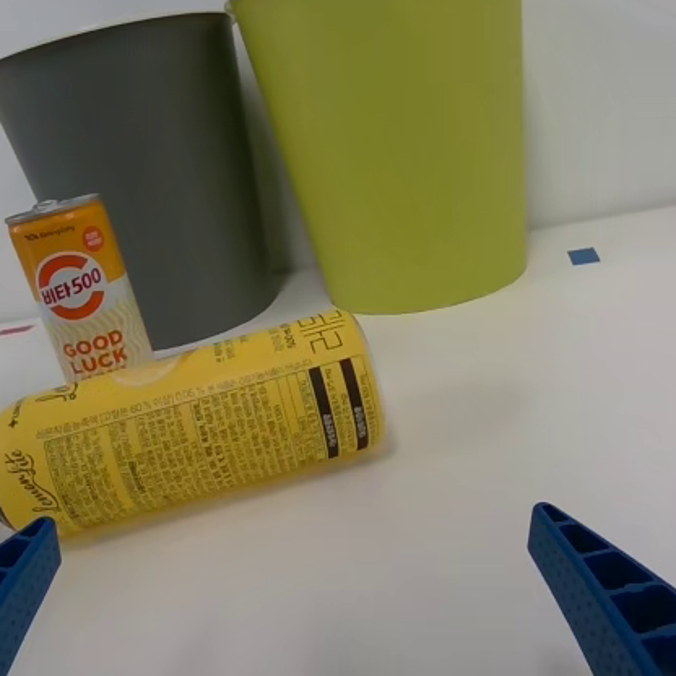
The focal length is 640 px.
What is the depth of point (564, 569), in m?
0.125
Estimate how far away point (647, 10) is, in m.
0.495
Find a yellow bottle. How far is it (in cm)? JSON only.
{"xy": [184, 441], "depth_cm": 25.6}
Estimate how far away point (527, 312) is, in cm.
40.1
